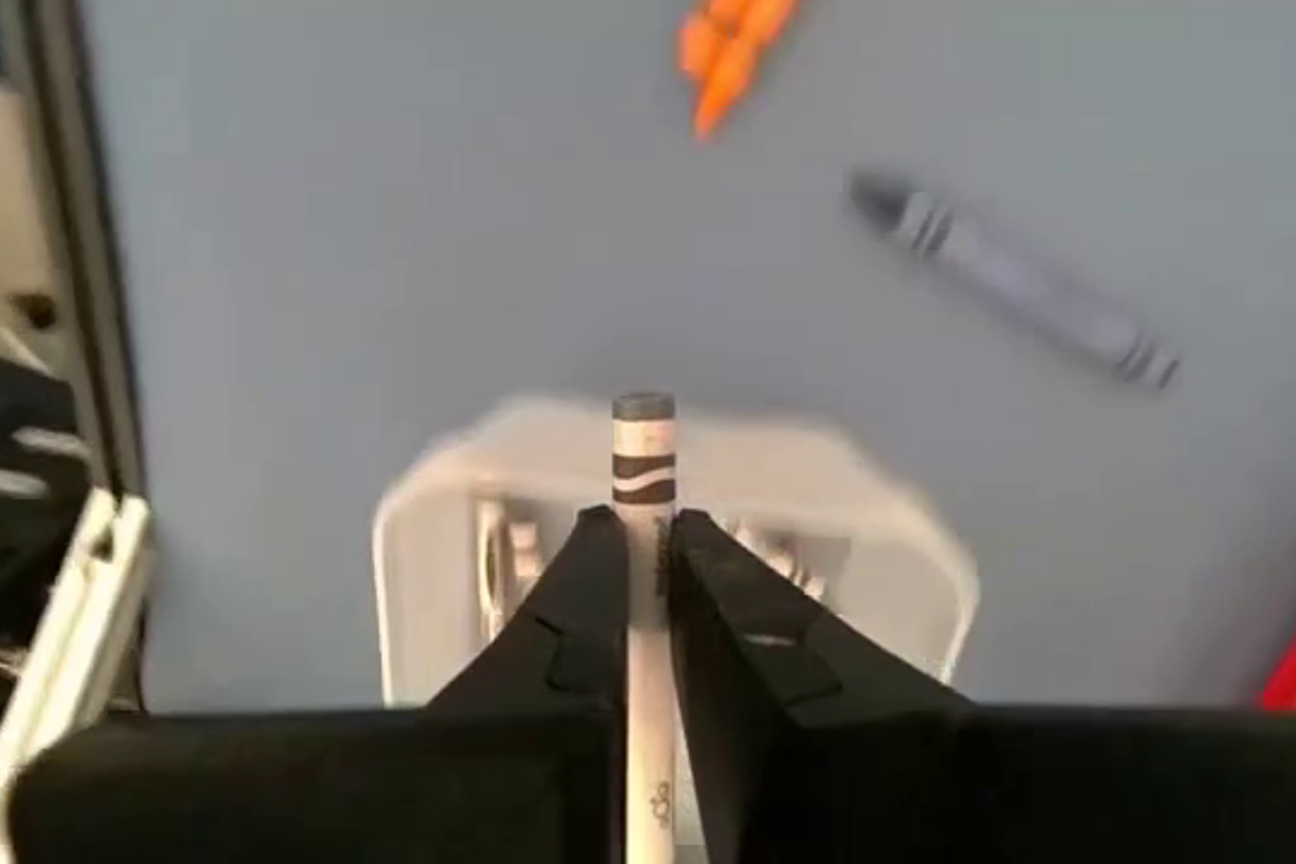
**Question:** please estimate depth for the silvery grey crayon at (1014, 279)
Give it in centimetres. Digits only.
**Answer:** 19.1

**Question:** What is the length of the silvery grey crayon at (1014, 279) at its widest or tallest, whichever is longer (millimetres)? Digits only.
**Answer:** 97

